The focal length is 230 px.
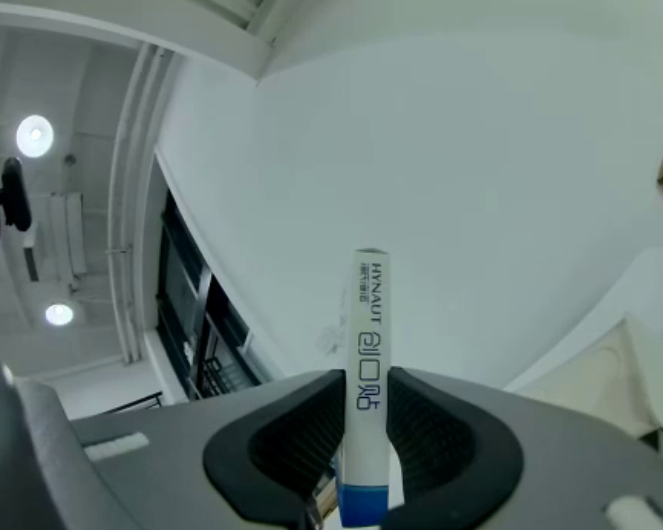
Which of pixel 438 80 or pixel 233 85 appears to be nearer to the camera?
pixel 438 80

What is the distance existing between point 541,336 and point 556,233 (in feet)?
0.910

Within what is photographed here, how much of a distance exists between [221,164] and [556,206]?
1.625 metres

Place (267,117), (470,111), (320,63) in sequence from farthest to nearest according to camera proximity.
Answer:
(267,117) → (320,63) → (470,111)

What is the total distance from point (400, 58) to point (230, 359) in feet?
7.814

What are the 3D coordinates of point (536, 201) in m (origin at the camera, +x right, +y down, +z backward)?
(0.514, -0.161, -0.436)

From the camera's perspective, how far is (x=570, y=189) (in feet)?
1.234

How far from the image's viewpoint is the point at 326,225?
2.815 feet

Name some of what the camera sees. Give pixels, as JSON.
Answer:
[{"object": "package", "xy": [366, 360]}]

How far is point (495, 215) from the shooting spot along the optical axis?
507 mm

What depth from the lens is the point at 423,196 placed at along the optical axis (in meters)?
0.625

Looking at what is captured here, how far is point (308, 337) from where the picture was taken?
0.987 m

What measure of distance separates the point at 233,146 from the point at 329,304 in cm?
106.9

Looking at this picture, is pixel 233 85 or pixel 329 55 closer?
pixel 329 55

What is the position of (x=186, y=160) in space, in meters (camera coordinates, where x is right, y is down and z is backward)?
(-1.254, -0.865, -1.734)

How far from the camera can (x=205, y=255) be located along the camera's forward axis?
1525 millimetres

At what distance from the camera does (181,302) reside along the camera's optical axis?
3131 millimetres

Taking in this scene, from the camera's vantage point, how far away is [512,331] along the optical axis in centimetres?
50.4
